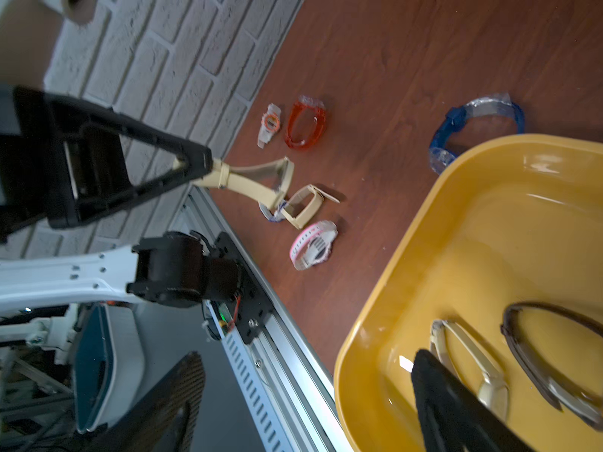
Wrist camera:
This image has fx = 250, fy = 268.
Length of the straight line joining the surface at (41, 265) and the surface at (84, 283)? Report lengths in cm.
5.3 centimeters
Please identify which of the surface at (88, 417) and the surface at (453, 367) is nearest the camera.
The surface at (453, 367)
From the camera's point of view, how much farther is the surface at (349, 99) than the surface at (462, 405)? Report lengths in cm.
28.4 centimeters
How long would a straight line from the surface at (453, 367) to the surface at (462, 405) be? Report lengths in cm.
17.2 centimeters
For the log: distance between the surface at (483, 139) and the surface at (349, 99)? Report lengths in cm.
18.1 centimeters
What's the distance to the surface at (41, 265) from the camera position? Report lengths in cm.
30.6 centimeters
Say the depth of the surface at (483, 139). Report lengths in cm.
23.1 centimeters
